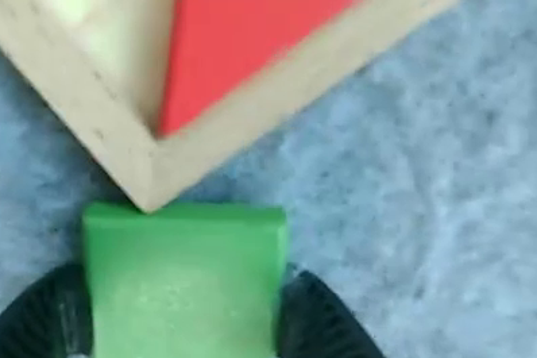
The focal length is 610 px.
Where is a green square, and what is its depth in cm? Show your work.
Position in the image: (184, 278)
Opposite edges: (91, 295), (278, 295)
Apparent span = 278 - 91 = 187 px
Physical span: about 3.2 cm
Distance = focal length * physical span / apparent span = 610 * 3.2 / 187 = 10.4 cm
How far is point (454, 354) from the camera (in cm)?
12.5
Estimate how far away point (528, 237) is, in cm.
11.6
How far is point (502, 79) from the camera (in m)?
0.105
